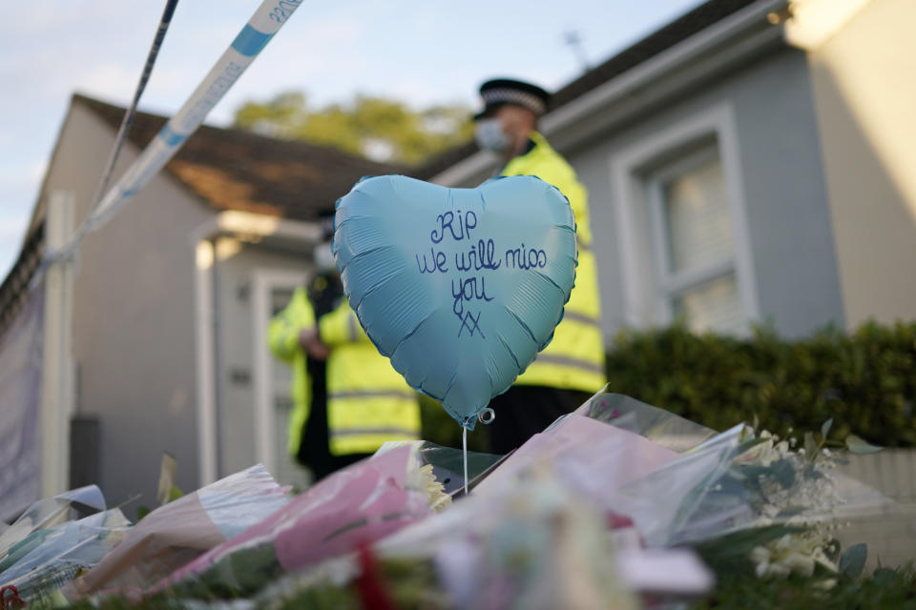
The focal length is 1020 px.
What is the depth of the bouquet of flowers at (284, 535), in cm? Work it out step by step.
Edge pixels: (155, 591), (419, 458)
Physical span: about 38.0 cm
Span in pixels = sqrt((419 - 155)^2 + (591 - 458)^2) = 296 px
Distance = focal length * physical span / span in pixels = 1020 * 38.0 / 296 = 130.9 cm
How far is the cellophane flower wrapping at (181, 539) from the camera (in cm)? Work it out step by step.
Edge pixels: (71, 595), (272, 477)
Physical span: about 35.3 cm
Span in pixels = sqrt((272 - 71)^2 + (595 - 477)^2) = 233 px
Distance = focal length * physical span / span in pixels = 1020 * 35.3 / 233 = 154.5 cm
